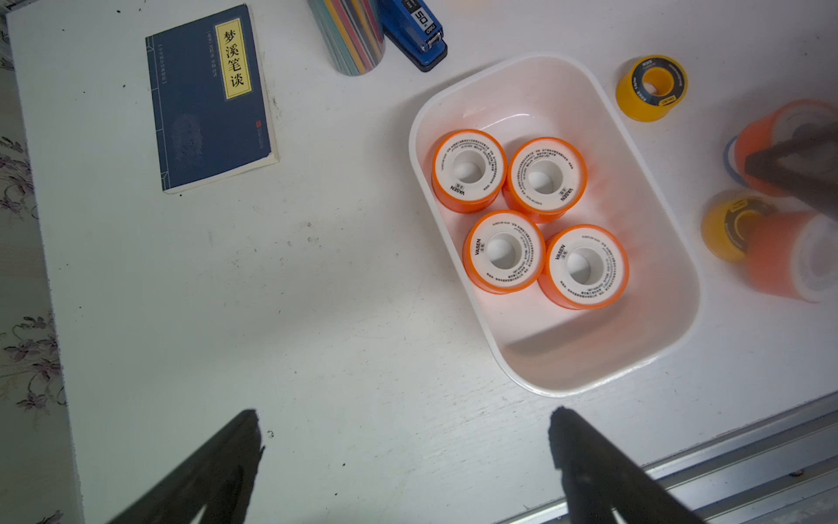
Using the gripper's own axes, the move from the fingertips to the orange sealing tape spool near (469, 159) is 0.054 m right, 0.040 m up and 0.233 m forward.
